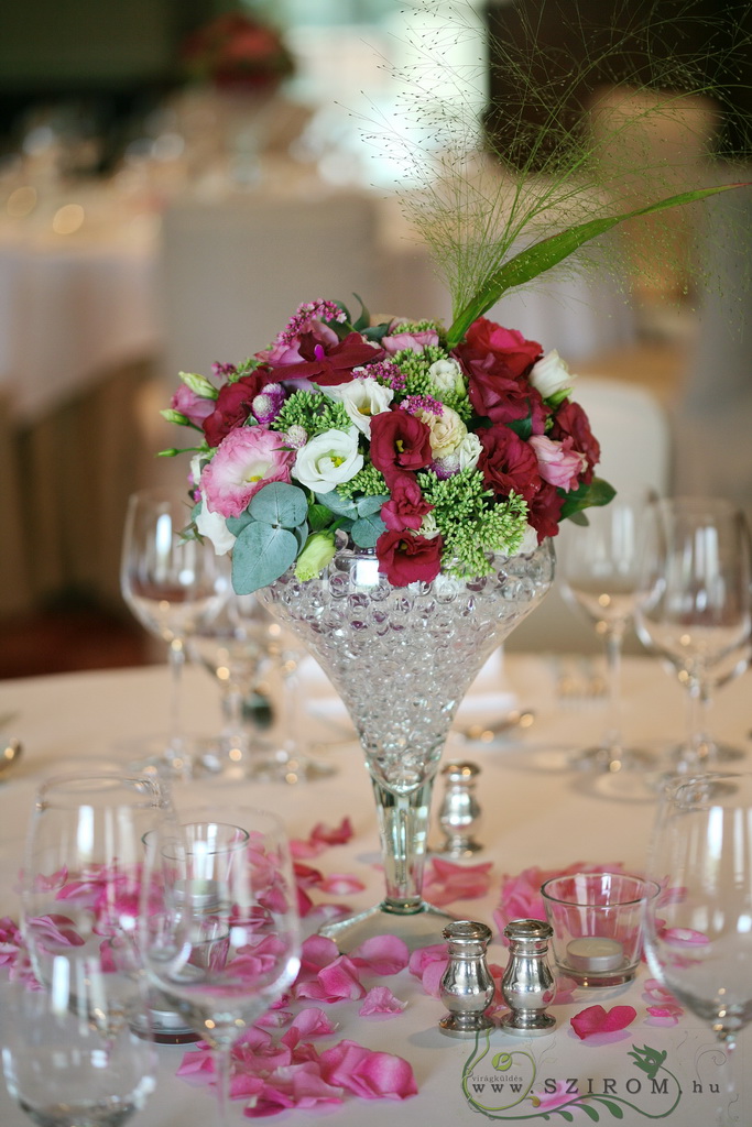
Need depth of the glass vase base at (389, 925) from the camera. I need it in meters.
1.280 meters
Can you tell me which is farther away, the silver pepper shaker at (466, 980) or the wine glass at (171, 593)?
The wine glass
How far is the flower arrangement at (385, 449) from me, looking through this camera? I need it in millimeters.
1156 millimeters
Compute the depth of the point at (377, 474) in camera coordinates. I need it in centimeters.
117.3 centimeters
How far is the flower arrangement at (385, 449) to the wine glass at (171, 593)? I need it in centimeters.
49.7 centimeters
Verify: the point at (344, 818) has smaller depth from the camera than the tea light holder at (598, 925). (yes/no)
No
